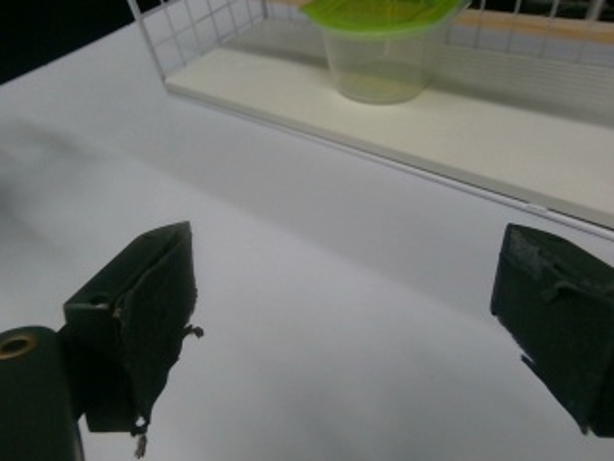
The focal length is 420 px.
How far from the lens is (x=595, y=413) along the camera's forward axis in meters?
0.068

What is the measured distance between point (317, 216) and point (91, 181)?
0.185 metres

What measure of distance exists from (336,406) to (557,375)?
0.118 meters

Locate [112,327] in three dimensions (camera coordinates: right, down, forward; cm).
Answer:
(-3.1, 1.5, 6.5)

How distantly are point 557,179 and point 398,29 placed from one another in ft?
0.424

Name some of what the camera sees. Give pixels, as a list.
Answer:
- white wire rack [185, 29]
- green lid [375, 14]

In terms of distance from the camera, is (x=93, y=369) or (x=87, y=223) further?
(x=87, y=223)

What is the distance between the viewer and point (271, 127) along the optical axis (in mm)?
336

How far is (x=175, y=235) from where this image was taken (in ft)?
0.297

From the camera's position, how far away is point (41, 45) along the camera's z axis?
0.583 meters

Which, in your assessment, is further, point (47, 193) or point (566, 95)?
point (47, 193)

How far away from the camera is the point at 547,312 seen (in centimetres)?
7.8

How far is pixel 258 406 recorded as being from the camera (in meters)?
0.183

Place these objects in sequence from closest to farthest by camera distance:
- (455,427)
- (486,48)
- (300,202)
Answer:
(455,427), (300,202), (486,48)

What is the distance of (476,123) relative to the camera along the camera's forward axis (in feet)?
0.918

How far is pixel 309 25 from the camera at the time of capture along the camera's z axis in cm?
43.5

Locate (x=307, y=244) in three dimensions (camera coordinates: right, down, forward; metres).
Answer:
(0.001, 0.008, 0.245)

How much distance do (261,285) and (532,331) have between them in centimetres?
16.2
